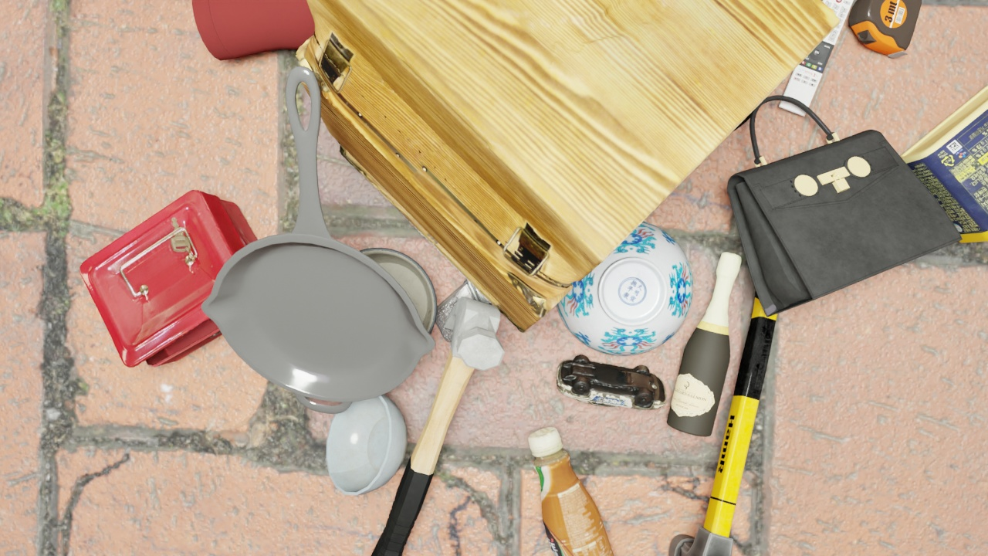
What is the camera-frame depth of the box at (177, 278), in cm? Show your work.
Edge pixels: (103, 322), (254, 232)
Physical span across the view ≈ 17.9 cm
Apparent span = √((254 − 103)² + (322 − 232)²) = 176 px
Focal length ≈ 710 px
Depth = focal length × physical span / apparent span = 710 × 17.9 / 176 = 72.2 cm
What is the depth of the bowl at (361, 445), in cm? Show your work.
Edge pixels: (365, 400), (365, 493)
Physical span across the view ≈ 9.6 cm
Apparent span = 493 − 400 = 93 px
Depth = focal length × physical span / apparent span = 710 × 9.6 / 93 = 73.3 cm
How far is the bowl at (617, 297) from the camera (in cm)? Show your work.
Edge pixels: (579, 340), (682, 250)
Physical span across the view ≈ 13.6 cm
Apparent span = √((682 − 579)² + (340 − 250)²) = 137 px
Depth = focal length × physical span / apparent span = 710 × 13.6 / 137 = 70.5 cm
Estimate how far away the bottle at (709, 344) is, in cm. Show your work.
Edge pixels: (731, 252), (687, 433)
Physical span across the view ≈ 18.8 cm
Apparent span = √((731 − 687)² + (433 − 252)²) = 186 px
Depth = focal length × physical span / apparent span = 710 × 18.8 / 186 = 71.8 cm
